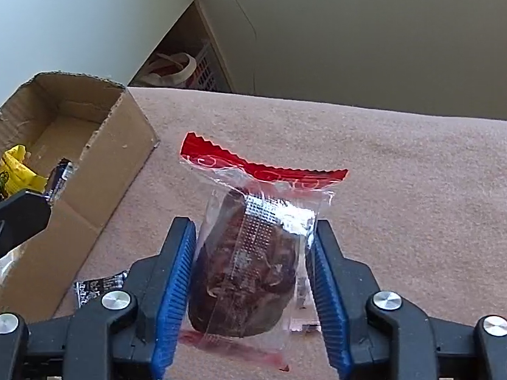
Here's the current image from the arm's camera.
Input: In terms of the image's left and right, which way does the dark brown snack go to reach the box @ column 59, row 127?
Output: left
Input: Thinking about the box @ column 59, row 127, would the dark brown snack need to go farther away from the camera or closer to the camera to end up in the same spot?
Output: farther
Input: I'm curious, is the dark brown snack narrower than 7 centimeters?
Output: yes
Input: In the image, to move the box @ column 59, row 127 to the dark brown snack, is the direction down or up?
Output: down
